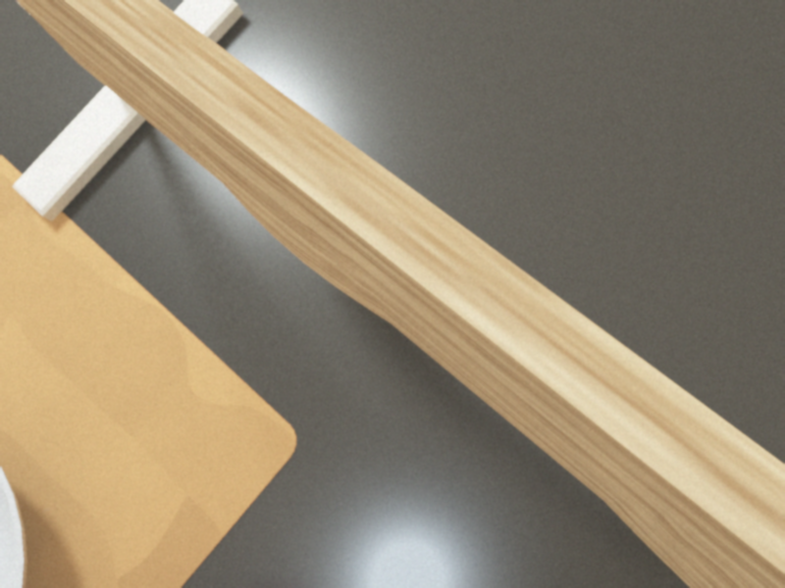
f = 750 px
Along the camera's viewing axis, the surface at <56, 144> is 42.1 cm out.
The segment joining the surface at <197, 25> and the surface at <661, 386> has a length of 38.9 cm.
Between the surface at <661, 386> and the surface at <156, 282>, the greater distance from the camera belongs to the surface at <156, 282>.
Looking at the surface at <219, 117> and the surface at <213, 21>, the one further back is the surface at <213, 21>.
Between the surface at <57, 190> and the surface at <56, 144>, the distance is 2.9 cm.
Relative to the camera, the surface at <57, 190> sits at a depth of 41.2 cm.
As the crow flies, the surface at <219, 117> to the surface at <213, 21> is 32.4 cm.
